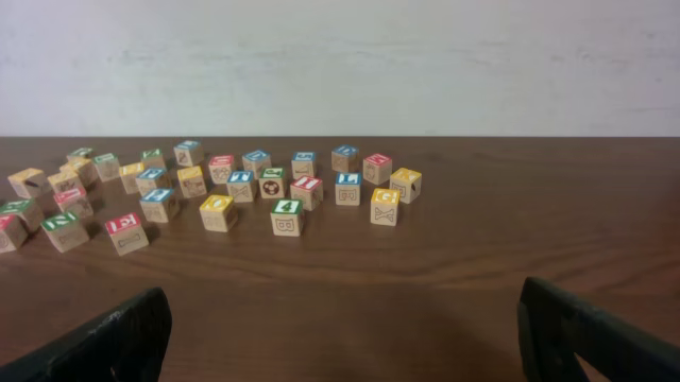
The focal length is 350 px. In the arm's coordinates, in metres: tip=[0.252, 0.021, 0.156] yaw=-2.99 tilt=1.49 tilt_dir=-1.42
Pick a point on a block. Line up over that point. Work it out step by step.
Block: at (125, 232)
Where the gripper would land: below the picture
Gap right in the picture ≈ -0.226 m
Gap up in the picture ≈ 0.222 m
Picture right, in the arm's axes = (cos(yaw), sin(yaw)) = (cos(-2.99), sin(-2.99)) = (-0.989, -0.151)
Picture up, in the arm's axes = (-sin(yaw), cos(yaw)) = (0.151, -0.989)
Move = gap right * picture right + gap up * picture up = -0.226 * (-0.989, -0.151) + 0.222 * (0.151, -0.989) = (0.257, -0.185) m
New position = tip + move = (0.252, 0.021) + (0.257, -0.185) = (0.509, -0.164) m
Length of the move = sqrt(0.257^2 + (-0.185)^2) = 0.317 m
Lined up already (within 0.02 m)? 0.317 >= 0.02, so no
